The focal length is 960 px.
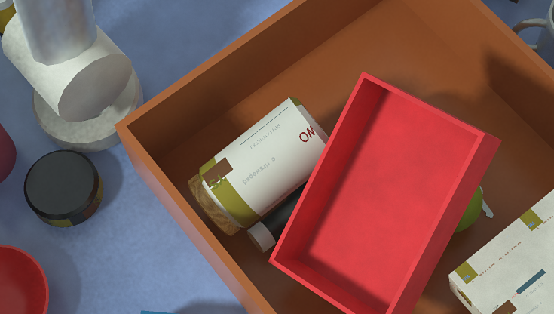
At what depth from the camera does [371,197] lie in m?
0.98

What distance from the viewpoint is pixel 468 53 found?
3.721ft

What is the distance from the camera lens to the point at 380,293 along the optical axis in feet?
3.18

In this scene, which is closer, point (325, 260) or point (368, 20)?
point (325, 260)

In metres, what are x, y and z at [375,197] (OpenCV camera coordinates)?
(0.101, 0.041, 0.983)

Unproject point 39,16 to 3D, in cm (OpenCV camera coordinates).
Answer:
(-23.0, -13.5, 92.9)

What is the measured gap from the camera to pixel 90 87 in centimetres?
102.6

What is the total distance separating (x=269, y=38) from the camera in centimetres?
107.4

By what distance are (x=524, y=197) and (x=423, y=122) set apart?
0.19 metres

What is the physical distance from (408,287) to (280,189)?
0.18m

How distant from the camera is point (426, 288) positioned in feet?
3.43

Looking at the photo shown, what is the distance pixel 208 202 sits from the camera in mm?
1000

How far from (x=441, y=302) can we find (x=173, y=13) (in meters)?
0.49

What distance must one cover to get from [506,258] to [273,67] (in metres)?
0.37

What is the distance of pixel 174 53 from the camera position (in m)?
1.18

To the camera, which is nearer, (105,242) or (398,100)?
(398,100)

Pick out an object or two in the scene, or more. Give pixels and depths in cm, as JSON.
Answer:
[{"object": "can", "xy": [63, 188], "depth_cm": 108.0}, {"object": "jar", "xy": [259, 167], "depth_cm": 99.2}, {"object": "bin", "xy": [383, 203], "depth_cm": 97.8}]
